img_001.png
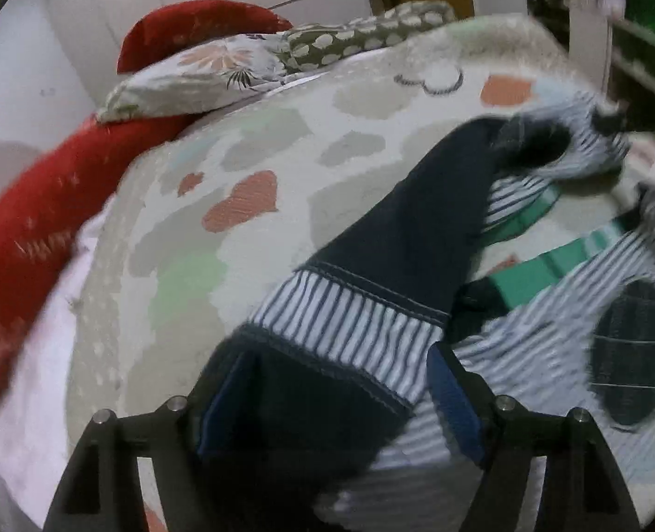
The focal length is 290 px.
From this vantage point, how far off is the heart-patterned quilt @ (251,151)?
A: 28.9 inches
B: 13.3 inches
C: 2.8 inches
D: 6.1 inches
B
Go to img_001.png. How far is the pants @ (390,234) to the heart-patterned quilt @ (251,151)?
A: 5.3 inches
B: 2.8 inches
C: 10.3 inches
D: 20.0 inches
C
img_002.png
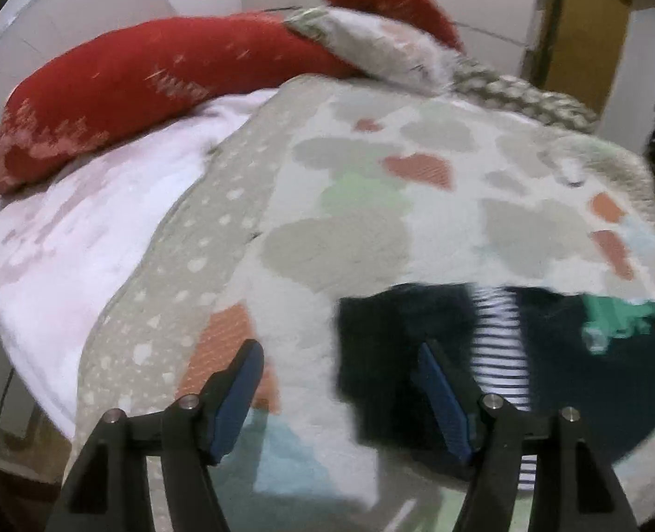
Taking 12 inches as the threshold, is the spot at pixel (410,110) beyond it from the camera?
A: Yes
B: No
A
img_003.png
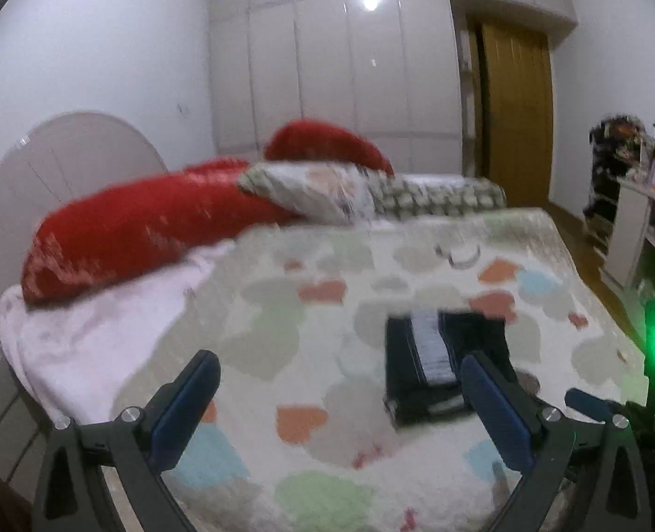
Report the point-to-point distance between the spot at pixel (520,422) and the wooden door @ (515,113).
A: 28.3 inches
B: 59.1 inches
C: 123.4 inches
C
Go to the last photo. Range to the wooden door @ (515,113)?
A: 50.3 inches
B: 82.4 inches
B
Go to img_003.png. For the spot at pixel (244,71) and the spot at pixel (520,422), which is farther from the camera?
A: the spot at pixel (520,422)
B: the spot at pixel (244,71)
B
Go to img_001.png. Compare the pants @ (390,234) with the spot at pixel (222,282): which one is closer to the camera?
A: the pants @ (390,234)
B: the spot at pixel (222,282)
A
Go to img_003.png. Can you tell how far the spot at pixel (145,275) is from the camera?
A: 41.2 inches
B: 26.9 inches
B
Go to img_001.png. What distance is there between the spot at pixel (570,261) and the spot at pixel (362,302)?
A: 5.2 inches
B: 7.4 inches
A
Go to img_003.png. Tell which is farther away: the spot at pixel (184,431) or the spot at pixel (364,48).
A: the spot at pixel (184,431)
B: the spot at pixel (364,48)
B
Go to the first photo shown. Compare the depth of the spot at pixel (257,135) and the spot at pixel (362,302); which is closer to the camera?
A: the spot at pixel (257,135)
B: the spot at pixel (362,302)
B
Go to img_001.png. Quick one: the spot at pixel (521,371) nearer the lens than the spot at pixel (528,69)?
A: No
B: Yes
B
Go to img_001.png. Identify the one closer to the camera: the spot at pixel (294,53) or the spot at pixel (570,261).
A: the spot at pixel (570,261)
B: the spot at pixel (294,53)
A
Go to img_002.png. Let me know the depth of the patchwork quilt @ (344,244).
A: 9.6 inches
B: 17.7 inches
A
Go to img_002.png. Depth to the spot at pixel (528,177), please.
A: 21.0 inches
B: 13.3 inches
B
